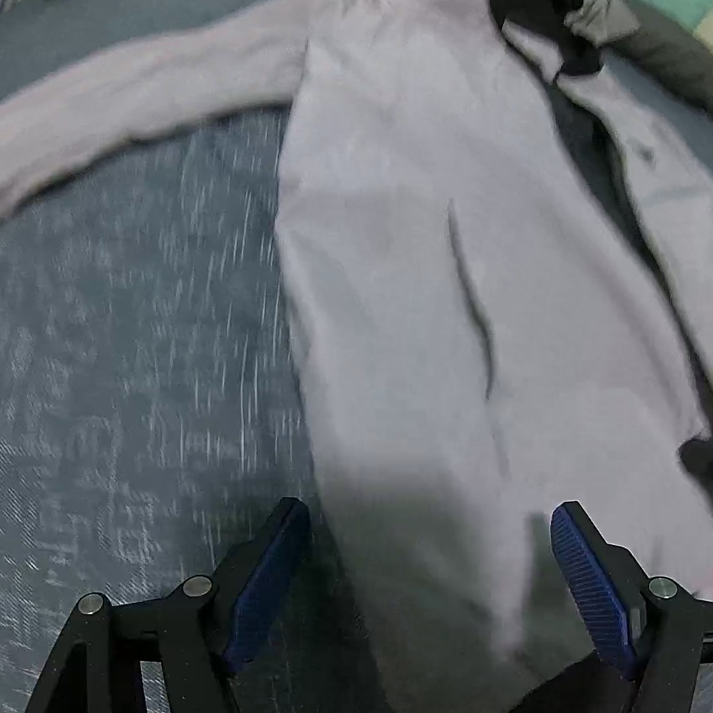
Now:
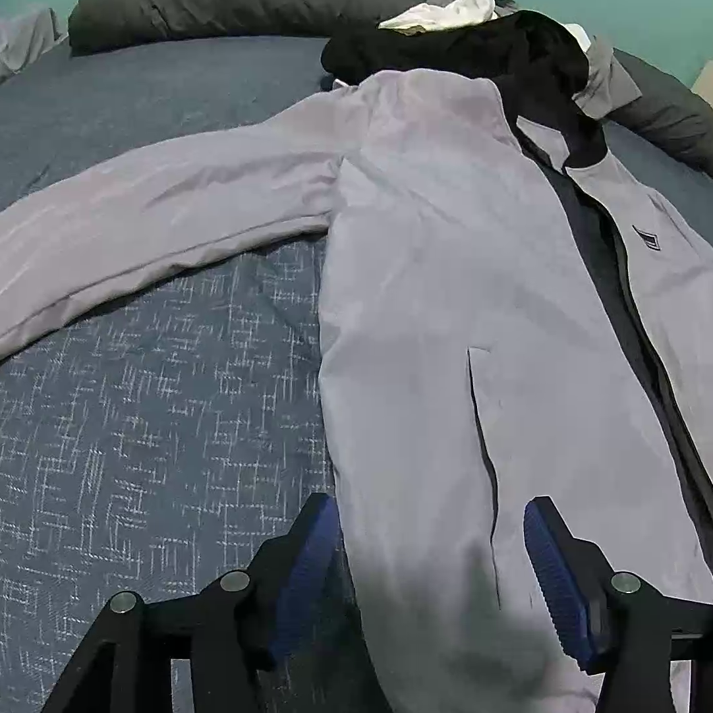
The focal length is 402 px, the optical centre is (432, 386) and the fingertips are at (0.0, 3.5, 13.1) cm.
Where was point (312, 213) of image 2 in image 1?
[277, 86]
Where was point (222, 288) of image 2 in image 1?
[177, 159]
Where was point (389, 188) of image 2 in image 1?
[362, 69]
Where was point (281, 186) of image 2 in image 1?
[245, 65]
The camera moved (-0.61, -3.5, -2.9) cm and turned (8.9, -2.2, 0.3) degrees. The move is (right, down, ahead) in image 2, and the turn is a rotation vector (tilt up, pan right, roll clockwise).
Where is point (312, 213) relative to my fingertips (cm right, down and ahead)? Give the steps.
In image 1: (277, 86)
Lens distortion: too large to triangulate
Estimated depth ≈ 23.6 cm
Right of the camera ≈ -7.8 cm
Down from the camera ≈ -11.3 cm
Offset = (right, down, depth) - fingertips = (-7.8, -11.3, 23.6) - (0.0, 3.5, 13.1) = (-7.8, -14.8, 10.5) cm
Is that point where the fingertips would close? no
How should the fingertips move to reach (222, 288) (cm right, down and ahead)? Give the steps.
In image 1: (177, 159)
Lens distortion: too large to triangulate
Estimated depth ≈ 20.3 cm
Right of the camera ≈ -12.1 cm
Down from the camera ≈ -5.6 cm
Offset = (right, down, depth) - fingertips = (-12.1, -5.6, 20.3) - (0.0, 3.5, 13.1) = (-12.1, -9.1, 7.2) cm
Is that point where the fingertips would close? no
